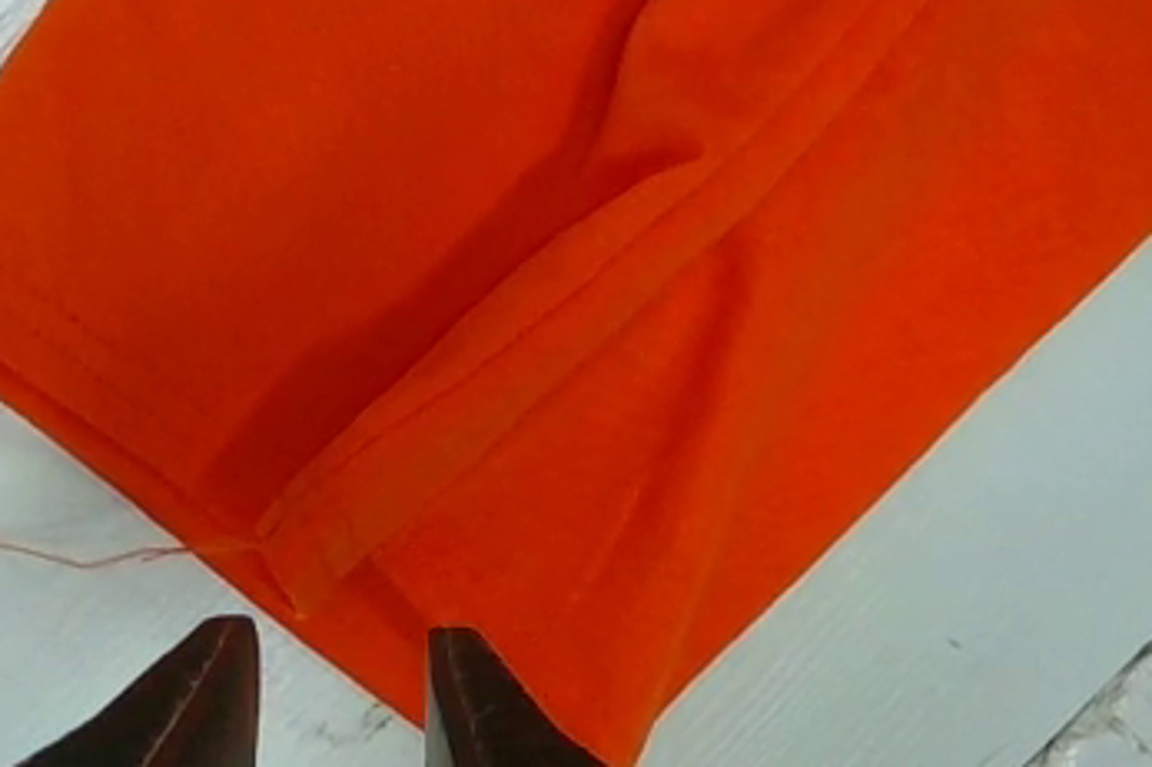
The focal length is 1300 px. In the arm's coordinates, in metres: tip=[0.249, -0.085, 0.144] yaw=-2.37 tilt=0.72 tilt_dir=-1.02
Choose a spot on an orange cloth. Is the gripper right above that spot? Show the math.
Orange cloth: at (589, 101)
Spot straight below the gripper: (252, 476)
Error right in the image ≈ 0.069 m
Error up in the image ≈ 0.077 m
Image right, in the arm's axes = (cos(yaw), sin(yaw)) = (cos(-2.37), sin(-2.37)) = (-0.717, -0.697)
Image up, in the arm's axes = (-sin(yaw), cos(yaw)) = (0.697, -0.717)
Move = error right * image right + error up * image up = 0.069 * (-0.717, -0.697) + 0.077 * (0.697, -0.717) = (0.004, -0.103) m
Goal = tip + move = (0.249, -0.085) + (0.004, -0.103) = (0.253, -0.188) m
Length of the move = sqrt(0.004^2 + (-0.103)^2) = 0.103 m
Lined up (within 0.02 m)? 0.103 >= 0.02, so no
